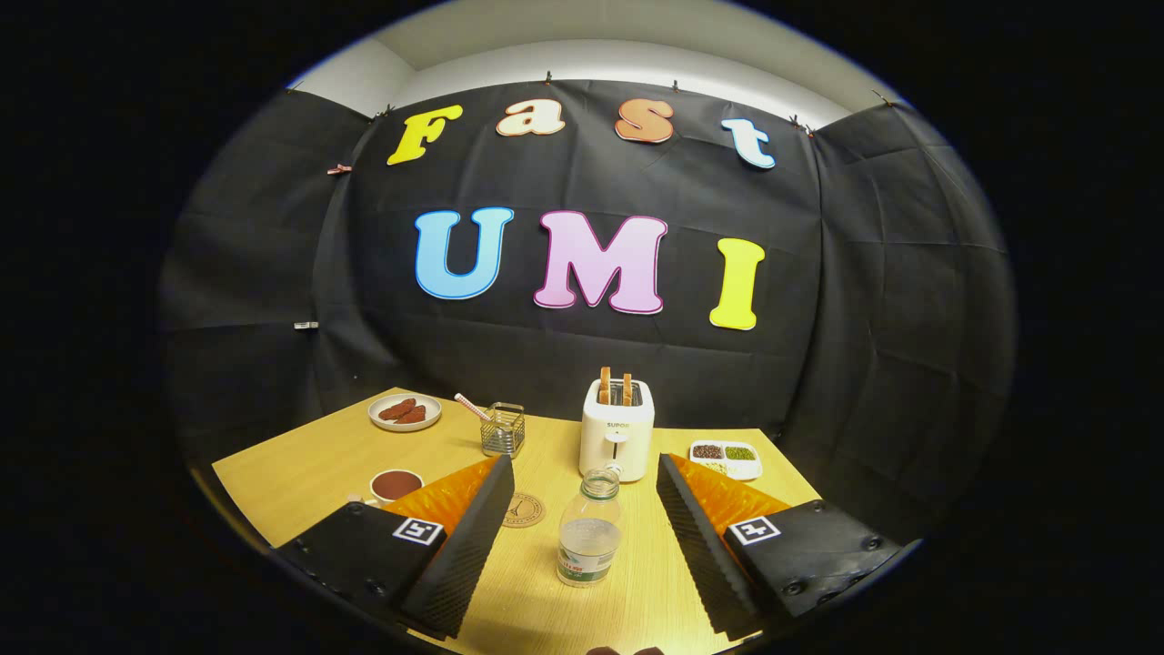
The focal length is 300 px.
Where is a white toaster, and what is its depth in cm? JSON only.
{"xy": [616, 424], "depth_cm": 45.1}
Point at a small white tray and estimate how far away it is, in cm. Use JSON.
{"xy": [741, 469], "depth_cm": 48.0}
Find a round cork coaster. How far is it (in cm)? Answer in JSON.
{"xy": [527, 510], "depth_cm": 37.3}
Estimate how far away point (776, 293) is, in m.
0.773
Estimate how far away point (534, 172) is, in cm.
75.6
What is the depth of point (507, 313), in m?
0.803
